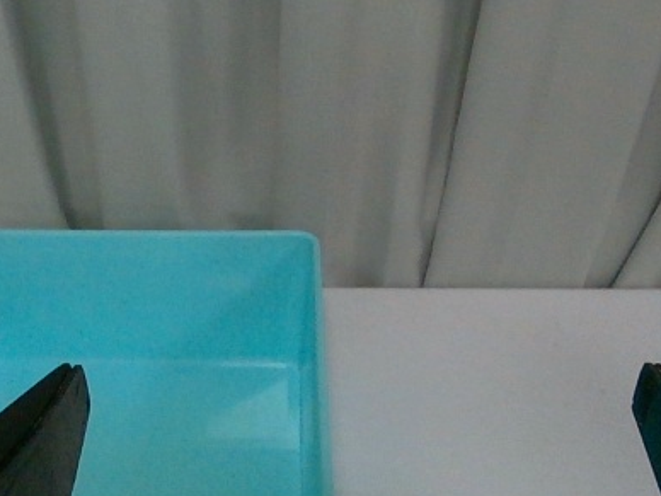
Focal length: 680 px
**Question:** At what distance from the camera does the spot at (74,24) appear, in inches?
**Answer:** Roughly 16.4 in.

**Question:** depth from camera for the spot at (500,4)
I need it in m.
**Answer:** Roughly 0.410 m.

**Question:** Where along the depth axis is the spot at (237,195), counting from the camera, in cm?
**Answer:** Roughly 50.1 cm.

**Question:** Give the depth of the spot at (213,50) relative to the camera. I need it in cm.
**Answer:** Roughly 42.9 cm.

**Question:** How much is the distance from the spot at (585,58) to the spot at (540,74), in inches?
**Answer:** Roughly 1.1 in.

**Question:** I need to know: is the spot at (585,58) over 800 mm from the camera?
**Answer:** No.

